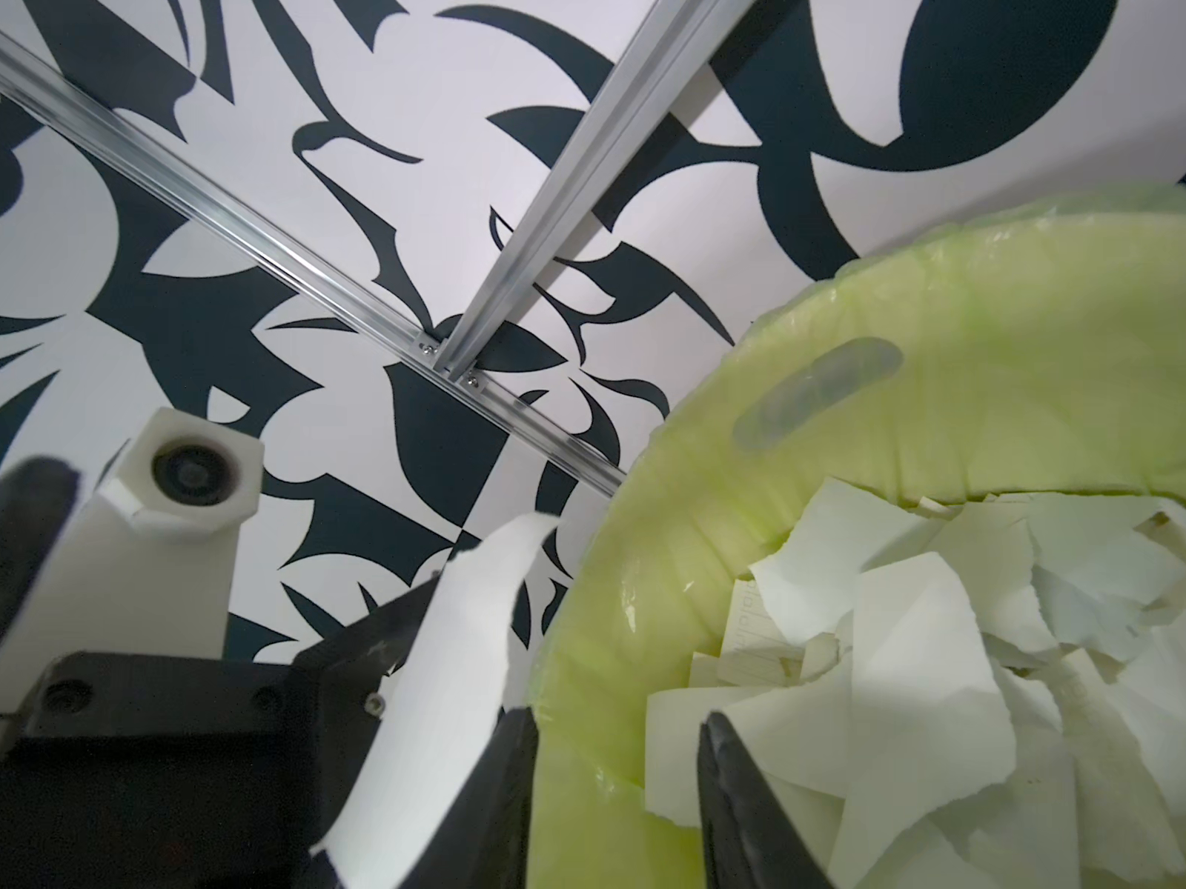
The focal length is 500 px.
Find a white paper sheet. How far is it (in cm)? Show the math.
Position in the image: (851, 526)
Opposite edges: (776, 625), (885, 500)
Span in the image = √((885 − 776)² + (625 − 500)²) = 166 px
Actual span ≈ 8.2 cm
Depth = focal length × actual span ÷ span in the image = 500 × 8.2 ÷ 166 = 24.7 cm
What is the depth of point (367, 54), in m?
0.307
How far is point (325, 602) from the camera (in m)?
0.505
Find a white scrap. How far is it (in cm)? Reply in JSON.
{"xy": [930, 751], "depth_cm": 18.5}
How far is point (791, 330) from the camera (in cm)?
21.5
